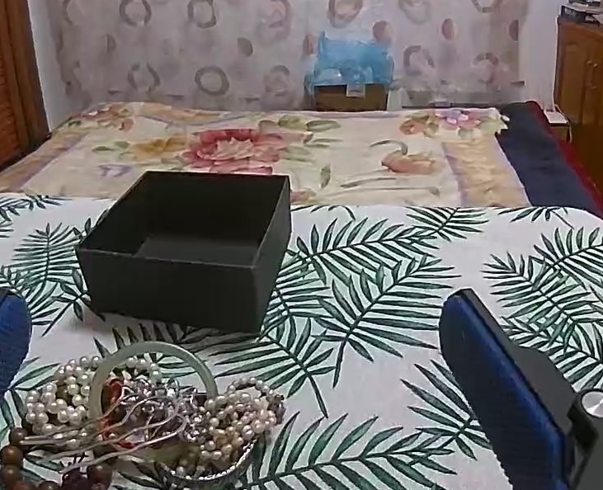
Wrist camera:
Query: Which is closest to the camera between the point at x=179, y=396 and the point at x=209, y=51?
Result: point at x=179, y=396
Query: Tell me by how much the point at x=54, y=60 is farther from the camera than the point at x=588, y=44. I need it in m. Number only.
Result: 0.44
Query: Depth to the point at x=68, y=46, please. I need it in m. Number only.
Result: 2.14
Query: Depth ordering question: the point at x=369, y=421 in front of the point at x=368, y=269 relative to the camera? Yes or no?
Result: Yes
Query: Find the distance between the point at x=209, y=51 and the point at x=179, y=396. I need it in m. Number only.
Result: 2.11
